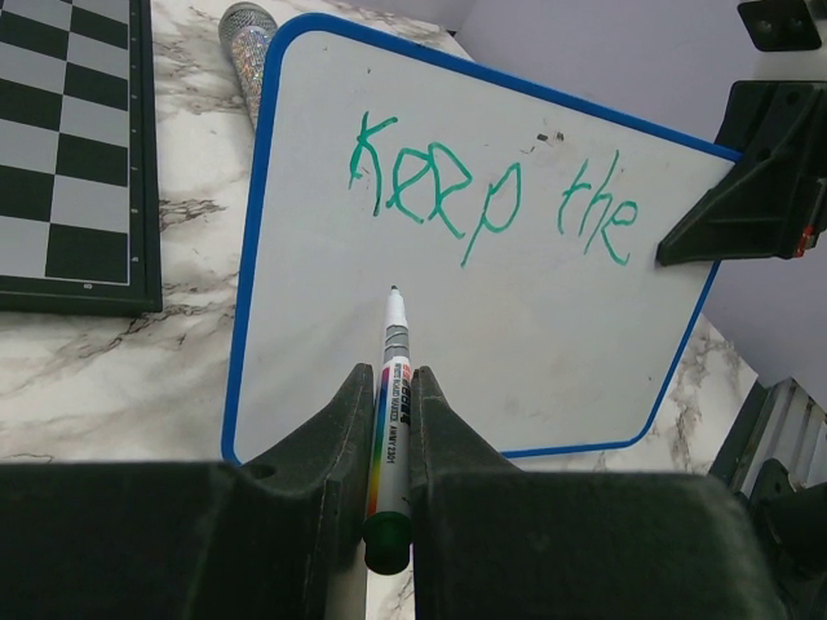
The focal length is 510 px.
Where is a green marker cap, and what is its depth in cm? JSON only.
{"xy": [389, 530], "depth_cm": 9.0}
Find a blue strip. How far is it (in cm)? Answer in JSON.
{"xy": [314, 22], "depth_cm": 18.7}
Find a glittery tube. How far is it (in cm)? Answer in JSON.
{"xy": [248, 29], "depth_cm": 42.6}
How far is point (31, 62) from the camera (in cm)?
30.8
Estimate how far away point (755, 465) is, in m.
0.517
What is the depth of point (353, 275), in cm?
23.3
